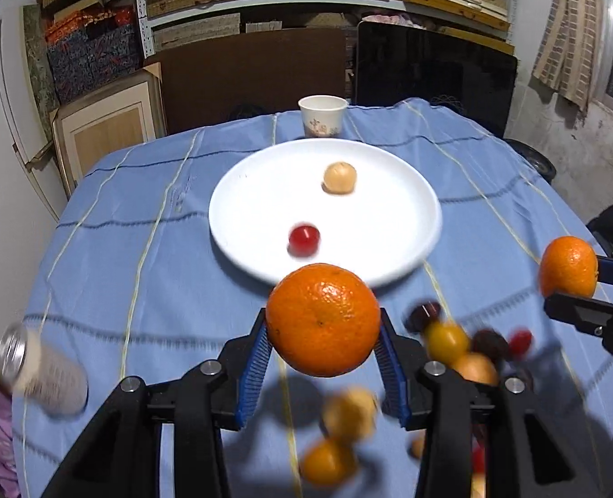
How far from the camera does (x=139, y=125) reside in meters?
0.975

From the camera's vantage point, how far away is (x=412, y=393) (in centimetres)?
6.7

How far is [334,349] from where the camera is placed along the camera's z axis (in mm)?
92

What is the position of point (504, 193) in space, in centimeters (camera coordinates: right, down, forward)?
(31.6, -8.9, 35.2)

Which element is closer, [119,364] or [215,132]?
[119,364]

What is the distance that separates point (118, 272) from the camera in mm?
273

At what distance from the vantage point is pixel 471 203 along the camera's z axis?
34.2 cm

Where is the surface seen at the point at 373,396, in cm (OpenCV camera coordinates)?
(4.4, 10.0, 16.3)

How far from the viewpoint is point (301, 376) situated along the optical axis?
20.5cm

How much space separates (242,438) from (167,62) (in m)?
1.311

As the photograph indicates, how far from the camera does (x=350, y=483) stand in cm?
14.5

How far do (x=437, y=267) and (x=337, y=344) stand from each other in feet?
0.729

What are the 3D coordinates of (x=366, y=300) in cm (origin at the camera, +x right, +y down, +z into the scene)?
(2.3, 1.9, 10.1)

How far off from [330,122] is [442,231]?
8.60 inches

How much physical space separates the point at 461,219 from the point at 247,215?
0.891ft

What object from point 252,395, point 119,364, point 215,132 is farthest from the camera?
point 215,132

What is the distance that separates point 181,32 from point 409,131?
1106 millimetres

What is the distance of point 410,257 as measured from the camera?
9.35 inches

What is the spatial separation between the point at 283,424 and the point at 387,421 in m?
0.080

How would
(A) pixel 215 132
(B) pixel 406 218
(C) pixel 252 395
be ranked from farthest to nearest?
(A) pixel 215 132 > (B) pixel 406 218 > (C) pixel 252 395

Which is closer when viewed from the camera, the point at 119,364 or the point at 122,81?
the point at 119,364

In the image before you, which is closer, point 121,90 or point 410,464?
point 410,464

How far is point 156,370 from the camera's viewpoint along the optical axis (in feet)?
0.669
